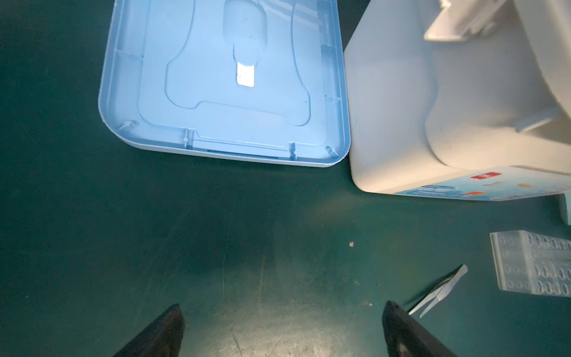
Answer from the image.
| distance camera to the spot at pixel x=276, y=70 | 232mm |
| camera-to-spot at pixel x=208, y=101 distance | 200mm |
| depth of the spot at pixel x=171, y=78 | 194mm |
